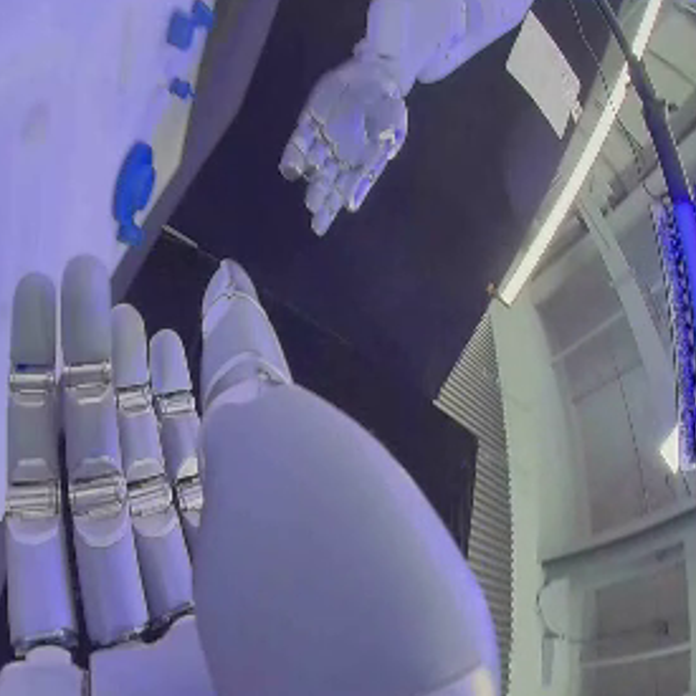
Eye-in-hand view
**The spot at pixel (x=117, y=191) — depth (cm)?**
It's about 22.9 centimeters away.

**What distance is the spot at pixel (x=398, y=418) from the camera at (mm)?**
Its depth is about 1240 millimeters.

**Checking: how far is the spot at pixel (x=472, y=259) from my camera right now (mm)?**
It's 1153 millimeters away.

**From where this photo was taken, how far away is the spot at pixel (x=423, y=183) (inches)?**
Roughly 40.9 inches from the viewpoint.

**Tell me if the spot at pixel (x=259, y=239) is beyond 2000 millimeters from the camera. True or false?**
false

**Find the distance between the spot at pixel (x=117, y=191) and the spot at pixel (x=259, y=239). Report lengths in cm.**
It's about 83.0 centimeters.

